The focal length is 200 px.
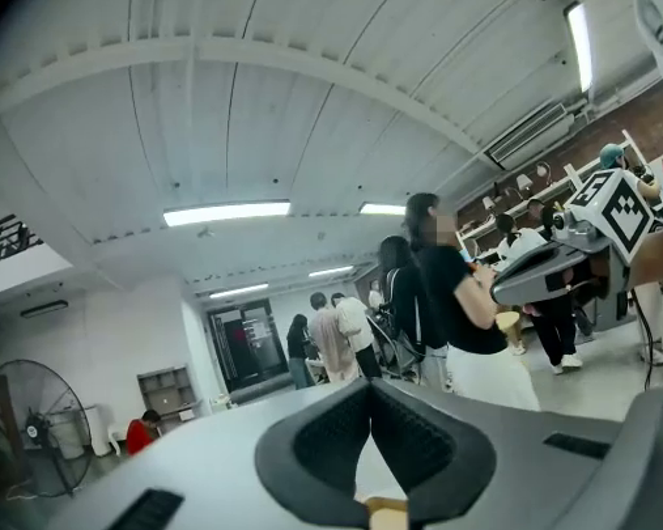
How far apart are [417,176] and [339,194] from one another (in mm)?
1257

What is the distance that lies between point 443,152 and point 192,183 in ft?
10.14

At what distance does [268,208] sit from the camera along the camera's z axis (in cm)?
200.0

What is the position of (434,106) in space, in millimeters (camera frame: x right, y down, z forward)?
(1003, -1704, 1597)

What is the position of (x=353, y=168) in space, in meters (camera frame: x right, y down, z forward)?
(0.250, -1.224, 2.361)

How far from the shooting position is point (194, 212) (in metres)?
1.66

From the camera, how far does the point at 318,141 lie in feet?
6.14

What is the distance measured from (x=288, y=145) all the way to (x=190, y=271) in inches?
124.26

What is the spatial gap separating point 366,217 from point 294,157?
200.6 centimetres

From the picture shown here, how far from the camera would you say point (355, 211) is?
11.202 ft

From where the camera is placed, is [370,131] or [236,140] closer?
[236,140]

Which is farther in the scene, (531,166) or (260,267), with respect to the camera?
(260,267)

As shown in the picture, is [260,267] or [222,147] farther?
[260,267]

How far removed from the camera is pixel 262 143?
172.0 centimetres

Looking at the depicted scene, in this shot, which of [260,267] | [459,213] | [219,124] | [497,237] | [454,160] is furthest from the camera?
[260,267]

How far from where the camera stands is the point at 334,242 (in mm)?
4416

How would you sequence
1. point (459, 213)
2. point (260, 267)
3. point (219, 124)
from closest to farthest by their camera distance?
1. point (219, 124)
2. point (459, 213)
3. point (260, 267)

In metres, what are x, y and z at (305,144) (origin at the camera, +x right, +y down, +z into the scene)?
(-0.294, -1.213, 1.871)

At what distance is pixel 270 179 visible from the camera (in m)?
2.21

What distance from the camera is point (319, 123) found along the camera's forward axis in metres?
1.67

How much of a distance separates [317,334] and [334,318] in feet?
0.89

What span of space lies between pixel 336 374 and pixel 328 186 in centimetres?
240.7

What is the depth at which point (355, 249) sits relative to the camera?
5.12 m
